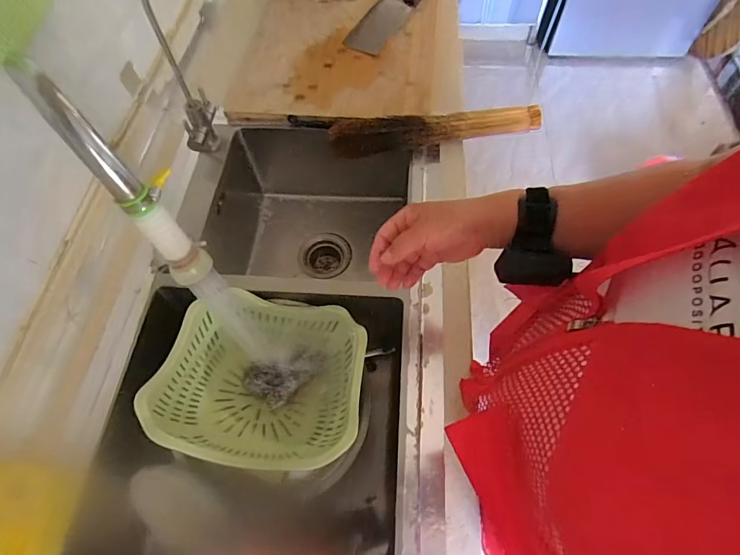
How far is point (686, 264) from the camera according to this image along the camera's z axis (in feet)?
0.82

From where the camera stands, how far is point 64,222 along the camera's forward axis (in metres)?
0.60

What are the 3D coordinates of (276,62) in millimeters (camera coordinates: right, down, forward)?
(-204, -463, 911)

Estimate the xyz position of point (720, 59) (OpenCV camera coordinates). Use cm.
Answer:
(166.7, -103.7, 201.5)

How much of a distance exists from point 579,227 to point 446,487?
0.33m

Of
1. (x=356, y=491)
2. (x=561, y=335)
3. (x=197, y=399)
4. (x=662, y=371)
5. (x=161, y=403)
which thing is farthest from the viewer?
(x=356, y=491)

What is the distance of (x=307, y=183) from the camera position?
37.52 inches

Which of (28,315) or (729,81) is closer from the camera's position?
(28,315)

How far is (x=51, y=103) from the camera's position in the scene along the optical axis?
0.32 m

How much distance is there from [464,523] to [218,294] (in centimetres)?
43.7

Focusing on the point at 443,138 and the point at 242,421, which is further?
the point at 443,138

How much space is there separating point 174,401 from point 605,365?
0.48m

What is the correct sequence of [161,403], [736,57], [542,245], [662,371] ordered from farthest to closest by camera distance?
[736,57], [161,403], [542,245], [662,371]

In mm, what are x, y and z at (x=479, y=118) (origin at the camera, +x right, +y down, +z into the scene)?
(188, -273, 727)

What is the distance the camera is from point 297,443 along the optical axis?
1.750ft

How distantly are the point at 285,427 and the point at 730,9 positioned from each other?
2.55 meters

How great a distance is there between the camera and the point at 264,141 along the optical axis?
2.747 ft

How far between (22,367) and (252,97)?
0.59m

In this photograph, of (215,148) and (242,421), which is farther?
(215,148)

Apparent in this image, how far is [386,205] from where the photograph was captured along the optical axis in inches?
36.58

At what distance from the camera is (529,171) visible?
1.99m

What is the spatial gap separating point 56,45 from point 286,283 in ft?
1.71

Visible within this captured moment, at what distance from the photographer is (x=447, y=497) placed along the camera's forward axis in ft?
1.61
